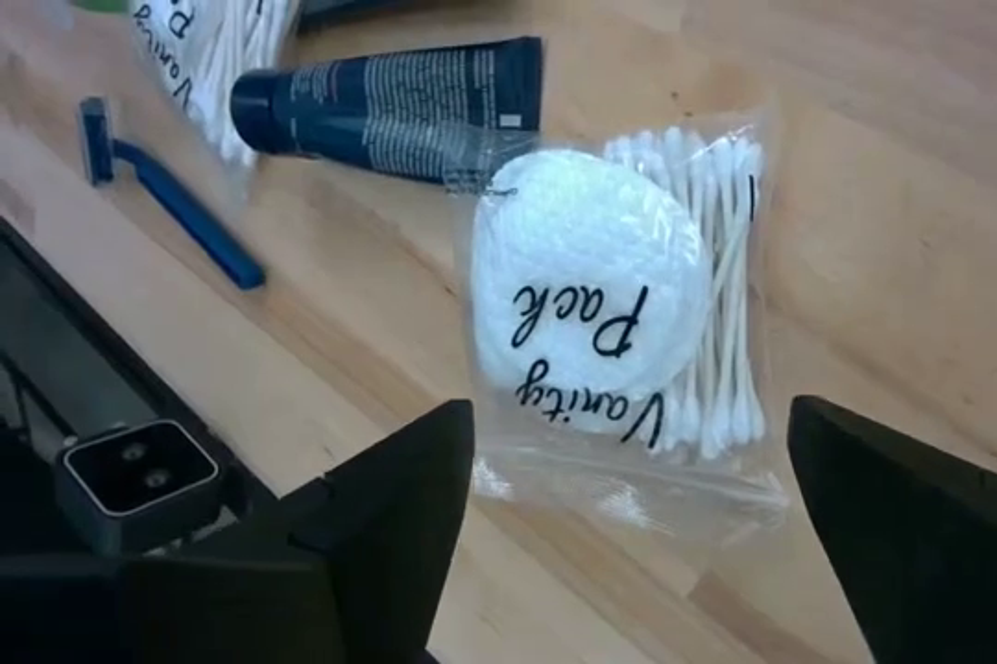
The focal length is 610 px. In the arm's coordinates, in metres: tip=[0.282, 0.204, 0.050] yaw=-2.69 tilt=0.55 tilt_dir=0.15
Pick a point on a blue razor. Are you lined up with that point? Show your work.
Blue razor: pixel (104, 148)
Spot straight below the gripper: (715, 382)
Error right in the image ~ -0.280 m
Error up in the image ~ 0.067 m
Image right, in the arm's axes = (cos(yaw), sin(yaw)) = (cos(-2.69), sin(-2.69)) = (-0.900, -0.436)
Image up, in the arm's axes = (-sin(yaw), cos(yaw)) = (0.436, -0.900)
Move = error right * image right + error up * image up = -0.280 * (-0.900, -0.436) + 0.067 * (0.436, -0.900) = (0.281, 0.062) m
New position = tip + move = (0.282, 0.204) + (0.281, 0.062) = (0.563, 0.266) m
Distance to move = sqrt(0.281**2 + 0.062**2) = 0.288 m
Lined up (within 0.02 m)? 0.288 >= 0.02, so no
